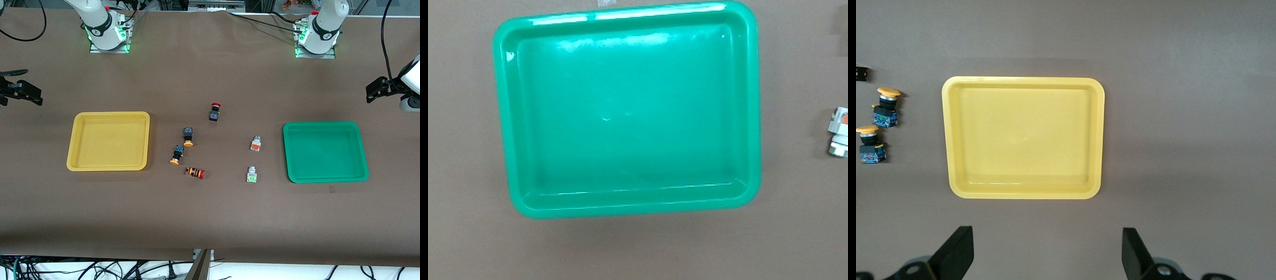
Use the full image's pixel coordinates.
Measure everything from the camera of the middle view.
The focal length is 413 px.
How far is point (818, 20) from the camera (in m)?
0.543
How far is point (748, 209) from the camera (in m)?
0.588
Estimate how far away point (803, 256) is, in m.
0.598
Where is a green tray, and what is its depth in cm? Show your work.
Location: (628, 107)
Endpoints: (500, 117), (759, 103)
Apparent size = sqrt((759 - 500)^2 + (117 - 103)^2) = 259 px
True size ≈ 33.5 cm
Depth = focal length * true size / apparent size = 413 * 33.5 / 259 = 53.4 cm
